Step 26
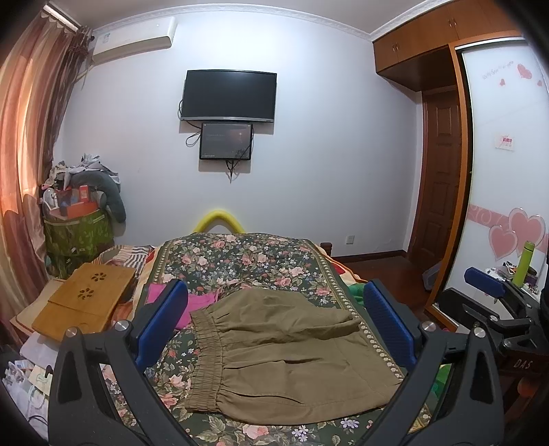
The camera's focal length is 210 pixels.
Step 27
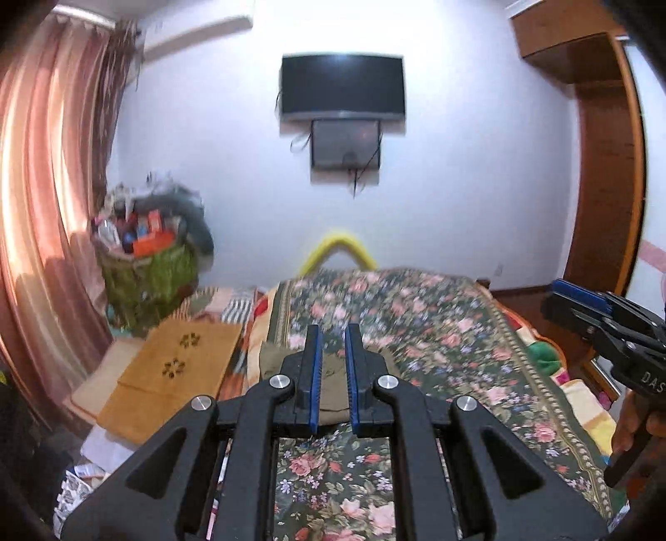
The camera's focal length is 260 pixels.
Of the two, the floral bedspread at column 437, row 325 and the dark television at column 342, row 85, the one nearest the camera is the floral bedspread.
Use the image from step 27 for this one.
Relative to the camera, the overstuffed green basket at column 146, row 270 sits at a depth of 117.1cm.
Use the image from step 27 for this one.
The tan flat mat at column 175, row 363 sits 61.3cm from the camera.
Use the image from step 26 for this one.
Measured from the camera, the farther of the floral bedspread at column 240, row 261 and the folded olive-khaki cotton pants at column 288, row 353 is the floral bedspread.
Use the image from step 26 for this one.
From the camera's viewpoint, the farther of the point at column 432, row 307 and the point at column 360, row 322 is the point at column 432, row 307.
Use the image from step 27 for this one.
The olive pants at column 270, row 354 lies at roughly 54.2cm from the camera.
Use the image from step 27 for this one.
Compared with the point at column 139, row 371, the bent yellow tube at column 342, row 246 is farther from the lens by 108.3cm.
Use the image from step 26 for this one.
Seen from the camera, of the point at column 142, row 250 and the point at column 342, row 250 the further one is the point at column 342, row 250.
